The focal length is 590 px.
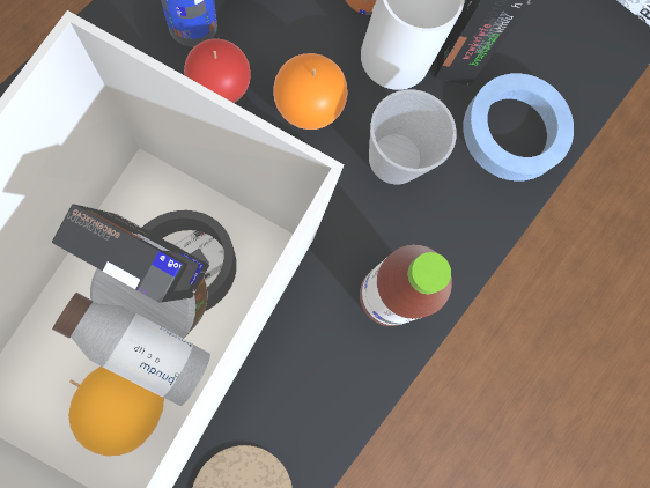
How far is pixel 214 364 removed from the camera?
1.788ft

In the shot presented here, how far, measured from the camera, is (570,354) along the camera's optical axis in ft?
4.547

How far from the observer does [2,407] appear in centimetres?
51.8

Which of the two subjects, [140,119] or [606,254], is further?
[606,254]

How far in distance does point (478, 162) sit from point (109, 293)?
38.8 cm

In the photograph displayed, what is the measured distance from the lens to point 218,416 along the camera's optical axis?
53.9 centimetres

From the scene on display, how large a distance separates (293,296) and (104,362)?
206mm

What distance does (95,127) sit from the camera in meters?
0.473

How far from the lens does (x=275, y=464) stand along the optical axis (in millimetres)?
532

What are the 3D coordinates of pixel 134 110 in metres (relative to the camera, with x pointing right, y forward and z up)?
(-0.153, 0.472, 0.107)

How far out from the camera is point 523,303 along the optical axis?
1399 millimetres

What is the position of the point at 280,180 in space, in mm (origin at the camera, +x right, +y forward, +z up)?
(-34, 445, 48)

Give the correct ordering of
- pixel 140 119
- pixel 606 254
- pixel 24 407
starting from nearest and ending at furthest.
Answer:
pixel 140 119
pixel 24 407
pixel 606 254

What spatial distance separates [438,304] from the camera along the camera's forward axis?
1.546 ft

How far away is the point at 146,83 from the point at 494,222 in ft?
1.222

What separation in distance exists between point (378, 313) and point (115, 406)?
233 millimetres

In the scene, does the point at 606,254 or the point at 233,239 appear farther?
the point at 606,254
